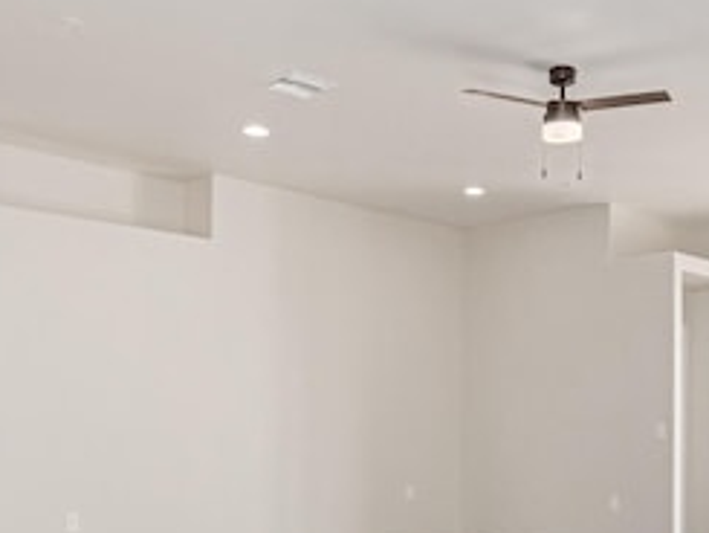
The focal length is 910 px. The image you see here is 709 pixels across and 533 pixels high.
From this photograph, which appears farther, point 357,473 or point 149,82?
point 357,473

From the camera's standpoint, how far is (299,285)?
758 centimetres

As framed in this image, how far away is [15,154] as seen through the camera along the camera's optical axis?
6653 millimetres

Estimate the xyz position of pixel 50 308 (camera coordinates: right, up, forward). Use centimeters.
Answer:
(-194, -31, 625)

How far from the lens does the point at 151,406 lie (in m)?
6.61

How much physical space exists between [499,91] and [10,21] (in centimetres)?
236

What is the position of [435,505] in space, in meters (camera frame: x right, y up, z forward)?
(0.75, -2.22, 8.20)

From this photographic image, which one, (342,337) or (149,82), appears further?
(342,337)

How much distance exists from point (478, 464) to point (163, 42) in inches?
200

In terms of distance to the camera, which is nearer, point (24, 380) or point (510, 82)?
point (510, 82)

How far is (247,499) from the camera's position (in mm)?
6982

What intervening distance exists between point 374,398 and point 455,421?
3.31 feet

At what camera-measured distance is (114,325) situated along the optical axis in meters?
6.51

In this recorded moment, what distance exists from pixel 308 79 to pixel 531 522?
4578 mm

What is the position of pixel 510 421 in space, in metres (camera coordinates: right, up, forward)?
(1.43, -1.42, 8.10)

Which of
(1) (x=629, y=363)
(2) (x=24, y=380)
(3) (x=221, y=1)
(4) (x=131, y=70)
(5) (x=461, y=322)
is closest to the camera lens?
(3) (x=221, y=1)

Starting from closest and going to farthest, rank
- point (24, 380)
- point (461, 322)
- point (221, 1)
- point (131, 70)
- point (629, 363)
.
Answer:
point (221, 1), point (131, 70), point (24, 380), point (629, 363), point (461, 322)

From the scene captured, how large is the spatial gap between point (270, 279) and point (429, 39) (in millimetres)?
3371

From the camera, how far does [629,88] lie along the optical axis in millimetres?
4895

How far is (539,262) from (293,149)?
2732 mm

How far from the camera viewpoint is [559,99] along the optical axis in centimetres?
460

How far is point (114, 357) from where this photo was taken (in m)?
6.48

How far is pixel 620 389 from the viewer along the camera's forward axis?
7234mm
